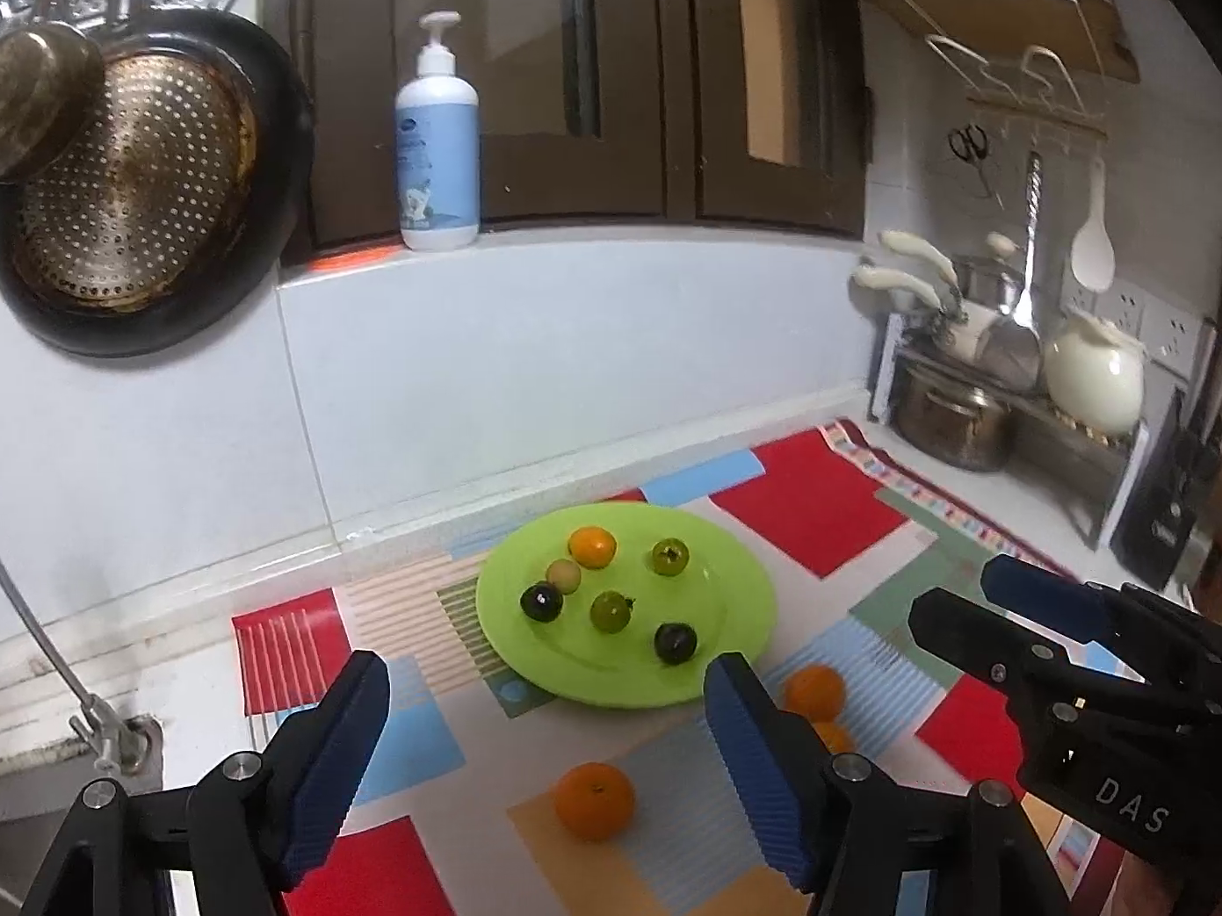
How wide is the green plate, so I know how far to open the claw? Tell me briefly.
I'd estimate 0.21 metres.
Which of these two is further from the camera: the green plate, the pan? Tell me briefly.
That's the green plate.
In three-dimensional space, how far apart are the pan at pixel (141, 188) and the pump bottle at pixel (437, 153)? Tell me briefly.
0.19 metres
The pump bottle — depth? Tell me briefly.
The depth is 0.29 metres.
